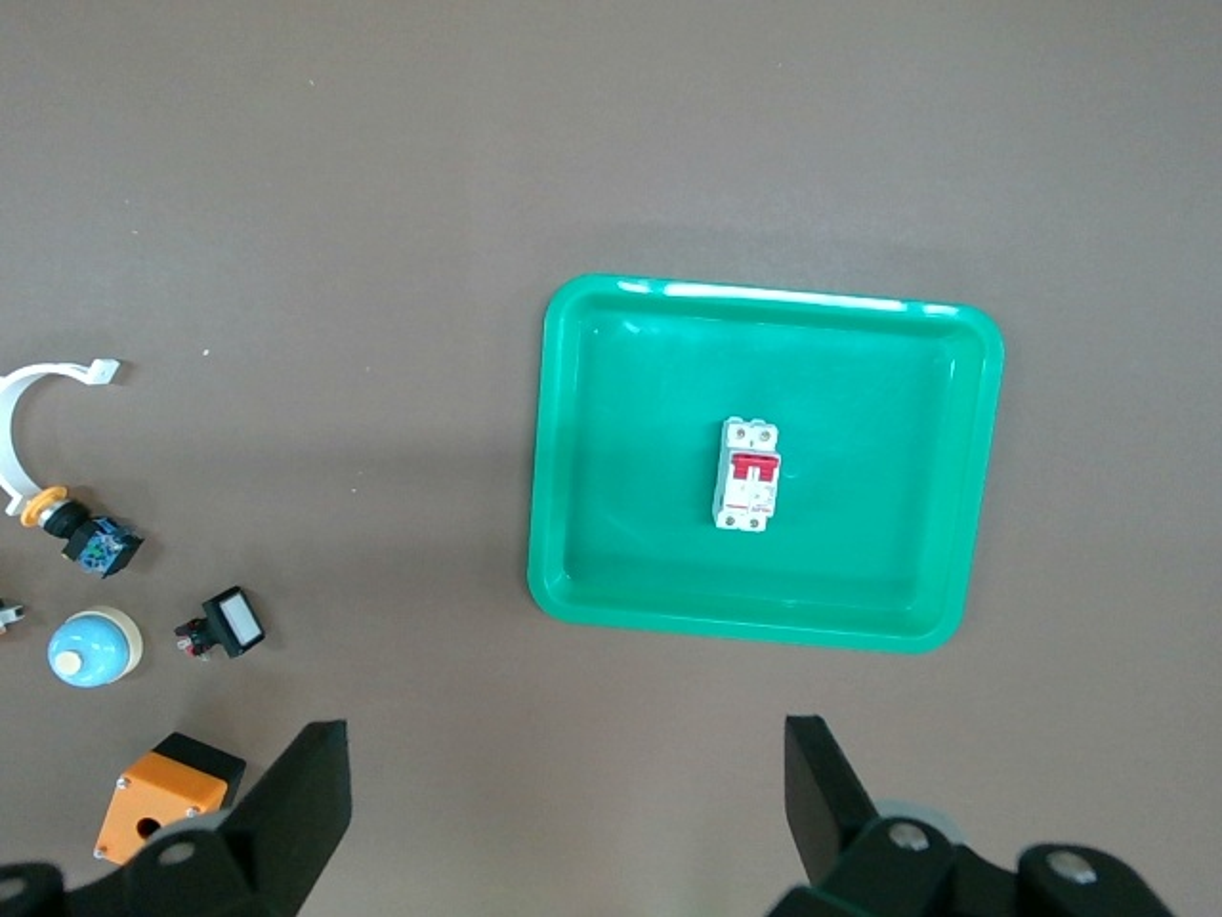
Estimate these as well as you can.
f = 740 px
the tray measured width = 13.1 inches
